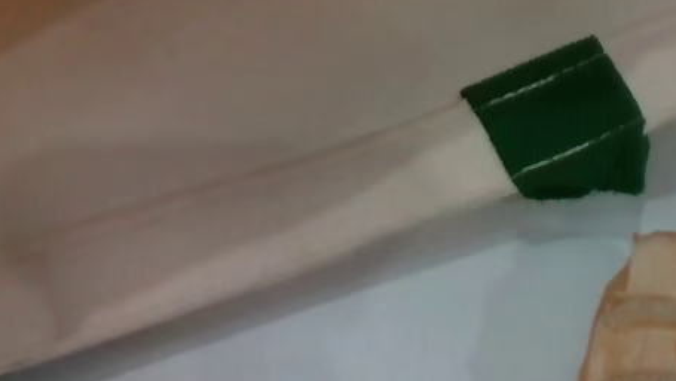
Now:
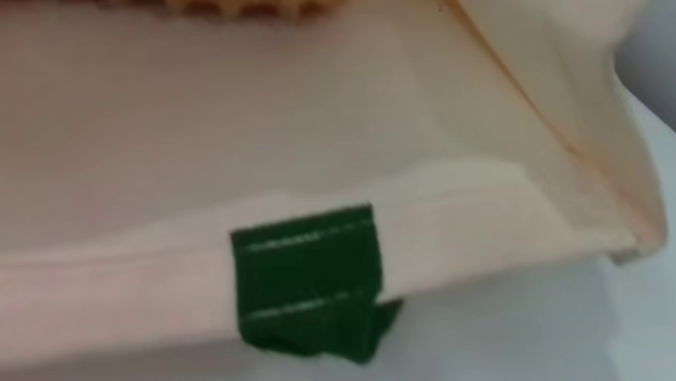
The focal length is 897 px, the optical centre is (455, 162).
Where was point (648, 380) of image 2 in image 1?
out of view
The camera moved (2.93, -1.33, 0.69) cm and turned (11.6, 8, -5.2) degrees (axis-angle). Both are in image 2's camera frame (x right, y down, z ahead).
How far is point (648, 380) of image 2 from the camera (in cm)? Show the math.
Match in image 1: out of view, so can't triangulate
Estimated depth ≈ 25.0 cm
